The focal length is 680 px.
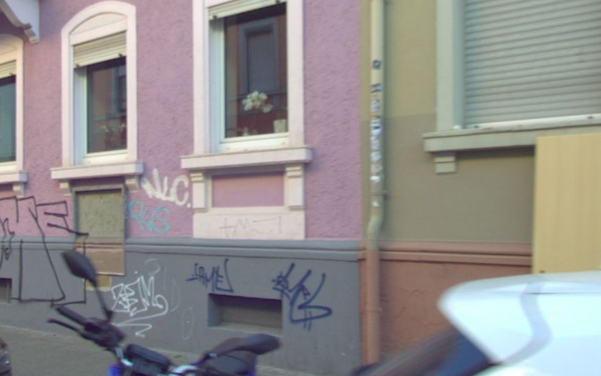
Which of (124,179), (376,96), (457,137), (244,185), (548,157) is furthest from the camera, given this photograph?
(124,179)

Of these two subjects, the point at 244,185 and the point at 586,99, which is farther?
the point at 244,185

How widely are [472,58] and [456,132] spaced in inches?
25.5

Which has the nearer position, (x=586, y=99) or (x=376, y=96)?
(x=586, y=99)

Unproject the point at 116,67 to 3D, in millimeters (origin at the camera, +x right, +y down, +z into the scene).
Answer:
(-2424, -1561, 8827)

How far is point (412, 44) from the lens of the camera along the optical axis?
596cm

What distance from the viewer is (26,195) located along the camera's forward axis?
8.47 m

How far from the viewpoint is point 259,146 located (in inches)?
254

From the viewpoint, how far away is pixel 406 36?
5939 mm

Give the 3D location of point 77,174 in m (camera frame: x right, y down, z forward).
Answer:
(-2.63, -0.16, 7.81)

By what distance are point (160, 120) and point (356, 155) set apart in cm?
232

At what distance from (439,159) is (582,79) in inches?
43.1

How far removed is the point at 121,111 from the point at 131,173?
1659 mm

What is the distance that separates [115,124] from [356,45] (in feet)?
12.2

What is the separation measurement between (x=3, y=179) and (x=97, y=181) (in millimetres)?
1721

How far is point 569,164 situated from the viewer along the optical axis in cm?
516

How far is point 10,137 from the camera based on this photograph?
960cm

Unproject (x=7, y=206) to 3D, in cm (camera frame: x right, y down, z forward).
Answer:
(-391, 23, 864)

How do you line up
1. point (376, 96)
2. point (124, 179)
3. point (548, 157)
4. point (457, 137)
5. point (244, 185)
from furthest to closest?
point (124, 179) → point (244, 185) → point (376, 96) → point (457, 137) → point (548, 157)

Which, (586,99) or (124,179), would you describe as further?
(124,179)

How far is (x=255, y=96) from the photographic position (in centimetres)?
709

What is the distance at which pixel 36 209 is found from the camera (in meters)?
8.38

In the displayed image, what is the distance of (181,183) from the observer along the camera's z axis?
7.11m
